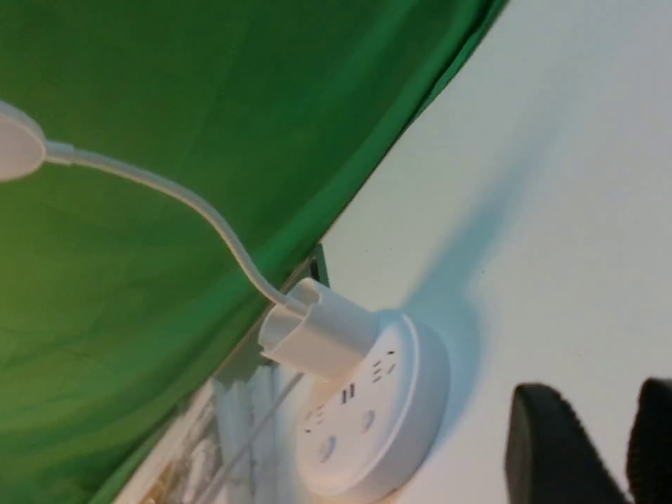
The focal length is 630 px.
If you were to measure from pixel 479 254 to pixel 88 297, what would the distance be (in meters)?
0.48

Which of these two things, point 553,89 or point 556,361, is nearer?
point 556,361

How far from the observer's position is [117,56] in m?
0.61

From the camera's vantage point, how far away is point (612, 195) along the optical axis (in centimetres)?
36.3

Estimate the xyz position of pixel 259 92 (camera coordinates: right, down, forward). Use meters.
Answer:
(-0.076, -0.159, 0.641)

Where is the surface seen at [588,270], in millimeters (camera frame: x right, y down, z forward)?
(141, 10, 349)

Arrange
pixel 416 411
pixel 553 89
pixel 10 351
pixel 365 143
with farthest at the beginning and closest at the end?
pixel 10 351, pixel 365 143, pixel 553 89, pixel 416 411

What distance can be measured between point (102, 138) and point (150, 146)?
0.148ft

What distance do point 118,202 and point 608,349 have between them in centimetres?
53.4

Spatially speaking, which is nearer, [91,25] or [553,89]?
[553,89]

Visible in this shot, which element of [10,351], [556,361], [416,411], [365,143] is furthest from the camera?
[10,351]

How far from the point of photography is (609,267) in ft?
1.10

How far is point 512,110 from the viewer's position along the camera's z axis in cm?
50.7

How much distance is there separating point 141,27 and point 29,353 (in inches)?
16.06

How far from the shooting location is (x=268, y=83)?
637 mm

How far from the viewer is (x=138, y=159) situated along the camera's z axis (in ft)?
2.17

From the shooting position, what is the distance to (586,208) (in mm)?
376

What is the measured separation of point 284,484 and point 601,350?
30.0cm

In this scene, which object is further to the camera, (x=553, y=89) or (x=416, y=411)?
(x=553, y=89)

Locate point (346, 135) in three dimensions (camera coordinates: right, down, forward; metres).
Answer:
(0.011, -0.123, 0.670)

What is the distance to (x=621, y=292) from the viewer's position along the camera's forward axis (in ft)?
1.05

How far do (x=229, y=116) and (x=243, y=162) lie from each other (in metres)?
0.05

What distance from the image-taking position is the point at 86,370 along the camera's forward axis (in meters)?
0.78
